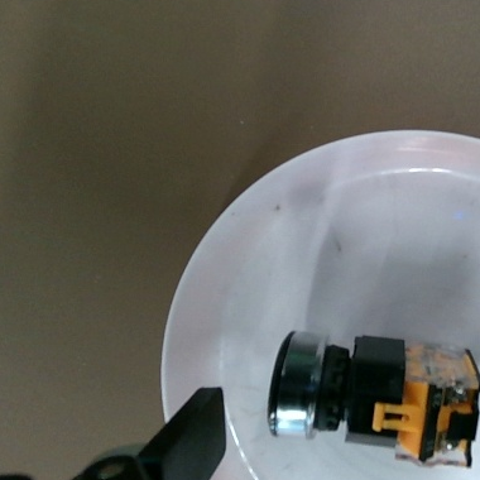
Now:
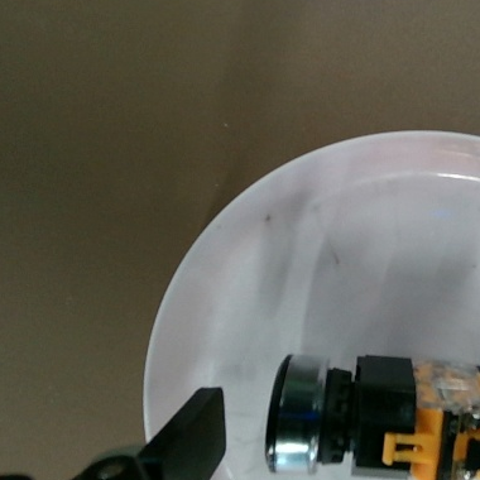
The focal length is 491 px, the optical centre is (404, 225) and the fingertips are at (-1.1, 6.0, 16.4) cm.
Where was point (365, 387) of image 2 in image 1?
[360, 362]
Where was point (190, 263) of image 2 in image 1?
[205, 247]
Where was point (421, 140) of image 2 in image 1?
[418, 140]
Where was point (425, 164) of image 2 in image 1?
[422, 162]
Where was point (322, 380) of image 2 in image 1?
[320, 355]
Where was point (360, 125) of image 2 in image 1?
[364, 124]
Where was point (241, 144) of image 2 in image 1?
[256, 140]
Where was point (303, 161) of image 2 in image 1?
[310, 155]
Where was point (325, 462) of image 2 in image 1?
[321, 429]
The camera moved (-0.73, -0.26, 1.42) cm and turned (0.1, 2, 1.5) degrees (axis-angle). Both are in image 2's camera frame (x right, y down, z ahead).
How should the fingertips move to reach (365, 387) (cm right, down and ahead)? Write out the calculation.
In image 1: (360, 362)
Lens distortion: small
Without the rotation = (360, 362) rotated by (-0.1, -2, -1.5) degrees = (346, 365)
Parallax in y = 365 − 387 = -22 px
Pixels from centre = 365 − 225 = 140 px
Depth = (focal length × move down − pixels from centre × move ahead) ÷ parallax = (491 × (-0.26) − 140 × 1.42) ÷ (-22) = (-127.66 − 198.8) ÷ (-22) = -326.46 ÷ (-22) = 14.8 cm
Right of the camera = (x − centre x) × depth ÷ focal length = (365 − 404) × 14.8 ÷ 491 = -1.2 cm
Down from the camera = (y − centre y) × depth ÷ focal length = (387 − 225) × 14.8 ÷ 491 = 4.9 cm
Offset = (right, down, depth) − fingertips = (-1.2, 4.9, 14.8) − (-1.1, 6.0, 16.4) = (-0.1, -1.1, -1.6) cm
Would the fingertips close on that exact spot? maybe
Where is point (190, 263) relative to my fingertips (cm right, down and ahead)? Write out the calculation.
In image 1: (205, 247)
Lens distortion: small
Without the rotation = (205, 247) rotated by (-0.1, -2, -1.5) degrees = (185, 254)
Parallax in y = 254 − 263 = -9 px, too small to triangulate
Estimated depth ≈ 16.2 cm
Right of the camera = (x − centre x) × depth ÷ focal length = (190 − 404) × 16.2 ÷ 491 = -7.1 cm
Down from the camera = (y − centre y) × depth ÷ focal length = (263 − 225) × 16.2 ÷ 491 = 1.3 cm
Offset = (right, down, depth) − fingertips = (-7.1, 1.3, 16.2) − (-1.1, 6.0, 16.4) = (-6.0, -4.7, -0.2) cm
Would the fingertips close on that exact spot? no
